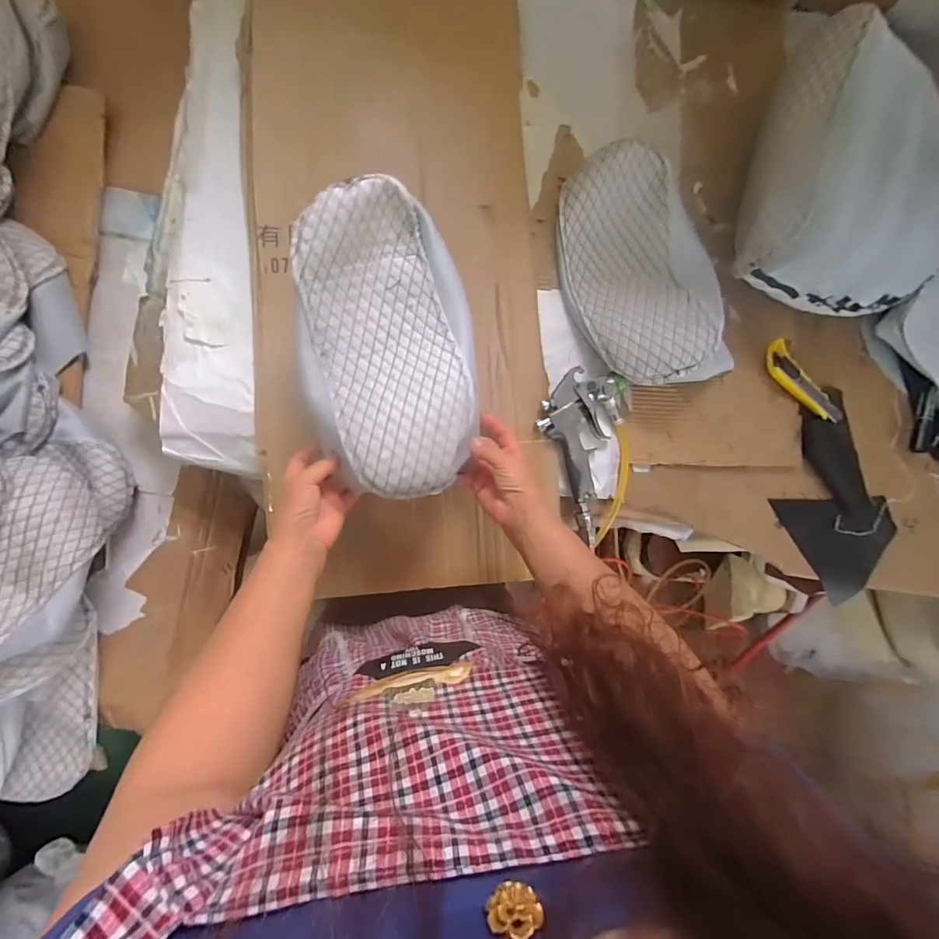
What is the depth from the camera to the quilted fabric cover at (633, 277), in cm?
57.7
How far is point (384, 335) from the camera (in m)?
0.43
